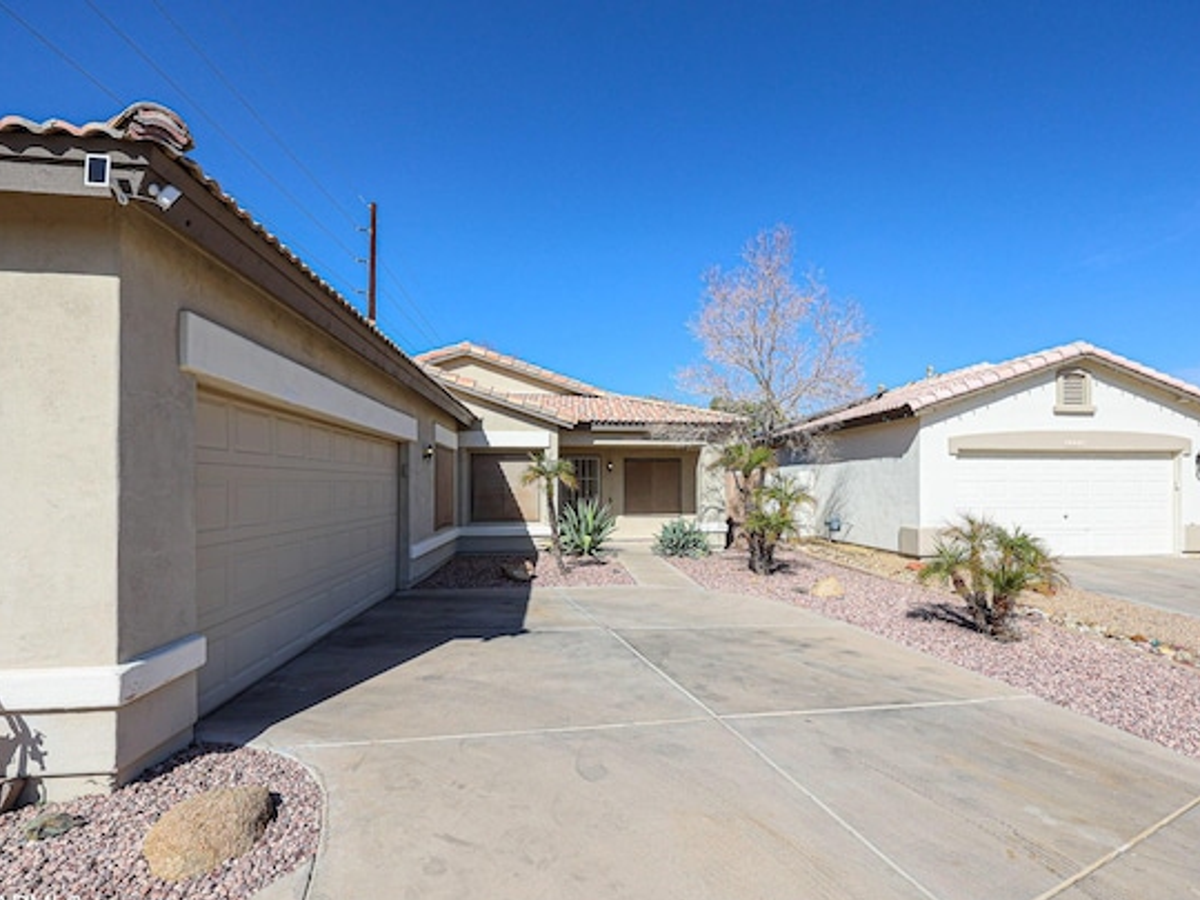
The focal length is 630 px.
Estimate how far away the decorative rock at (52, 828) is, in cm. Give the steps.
Edges: (24, 832), (86, 821)
Physical size ≈ 32.0 cm
Size in pixels = sqrt((86 - 24)^2 + (832 - 821)^2) = 63 px
Depth = focal length * physical size / size in pixels = 630 * 32.0 / 63 = 320.0 cm
